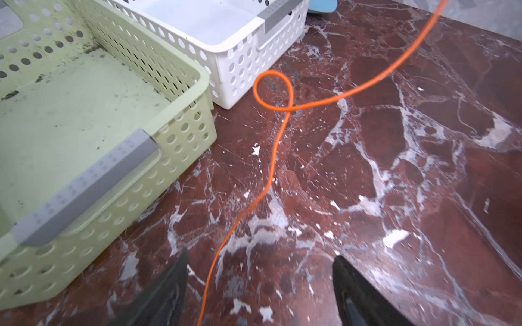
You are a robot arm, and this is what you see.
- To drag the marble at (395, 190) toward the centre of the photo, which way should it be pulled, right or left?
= left
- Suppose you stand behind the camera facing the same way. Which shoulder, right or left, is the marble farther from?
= left
